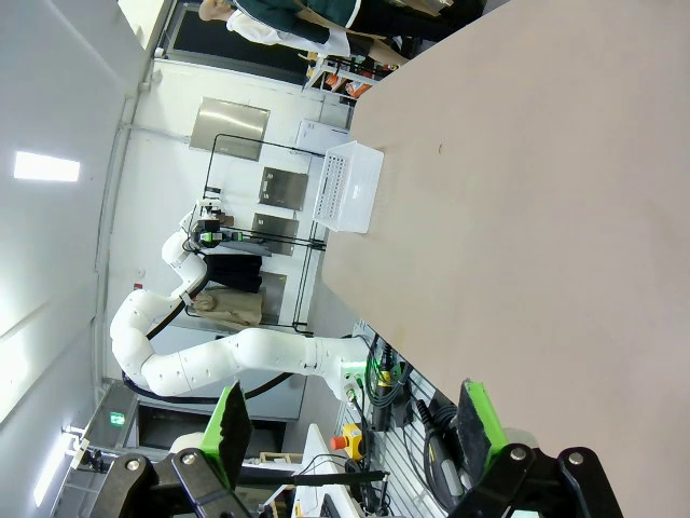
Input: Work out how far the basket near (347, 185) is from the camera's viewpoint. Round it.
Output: approximately 3 ft
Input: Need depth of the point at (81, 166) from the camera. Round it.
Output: approximately 8 ft
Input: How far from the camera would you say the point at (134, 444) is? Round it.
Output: approximately 13 ft
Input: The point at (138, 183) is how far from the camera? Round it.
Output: approximately 12 ft
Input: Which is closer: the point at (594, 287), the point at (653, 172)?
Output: the point at (653, 172)
